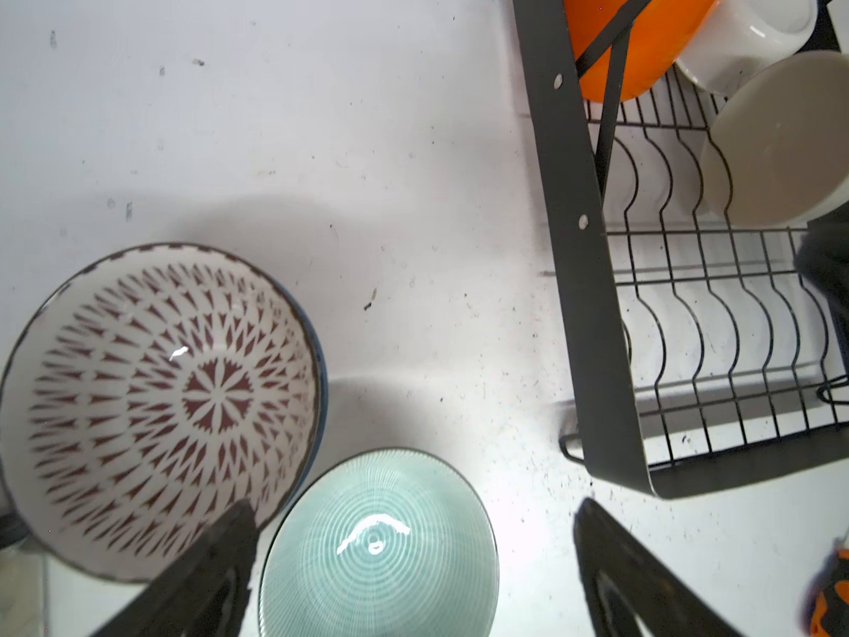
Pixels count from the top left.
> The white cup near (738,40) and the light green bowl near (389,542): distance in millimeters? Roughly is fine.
Roughly 440mm
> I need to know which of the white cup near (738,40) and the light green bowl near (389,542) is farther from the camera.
The white cup
